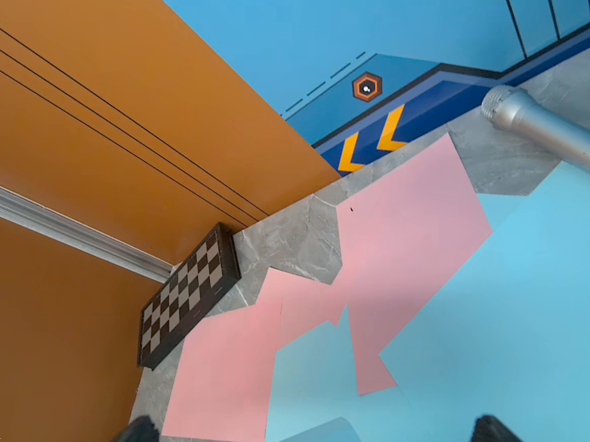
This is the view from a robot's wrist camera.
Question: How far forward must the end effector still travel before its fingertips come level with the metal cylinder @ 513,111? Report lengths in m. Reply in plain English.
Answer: To be level with the metal cylinder @ 513,111, the gripper must still advance 0.367 meters.

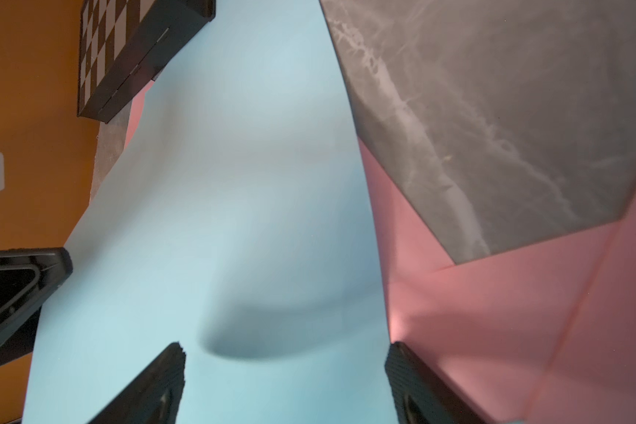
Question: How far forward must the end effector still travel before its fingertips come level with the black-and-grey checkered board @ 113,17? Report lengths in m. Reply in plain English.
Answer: To be level with the black-and-grey checkered board @ 113,17, the gripper must still advance 0.251 meters.

